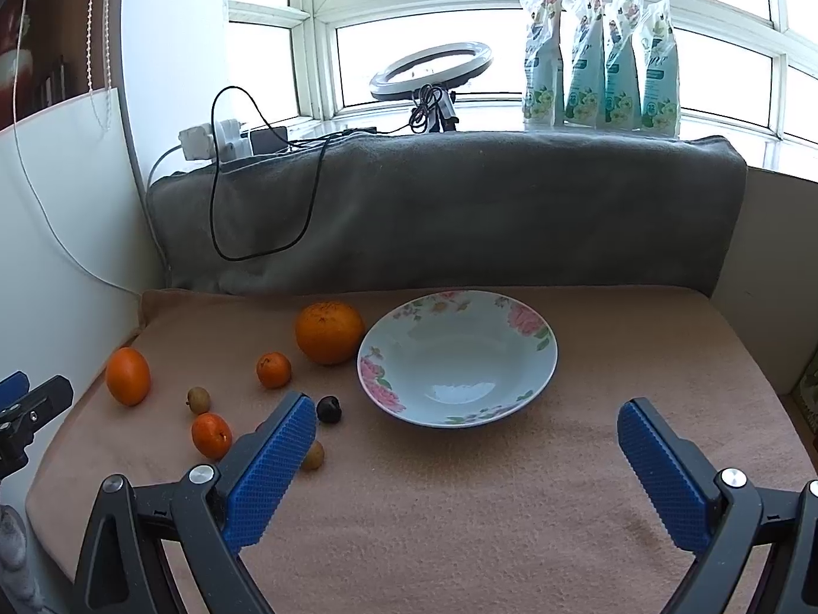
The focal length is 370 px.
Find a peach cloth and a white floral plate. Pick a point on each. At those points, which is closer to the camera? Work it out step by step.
Peach cloth: pixel (509, 552), depth: about 18.9 cm
White floral plate: pixel (450, 360), depth: about 34.9 cm
Compare the depths: 18.9 < 34.9
Closer: peach cloth
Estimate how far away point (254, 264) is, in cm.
43.3
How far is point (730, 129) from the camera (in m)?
0.90
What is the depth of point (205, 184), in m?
0.38
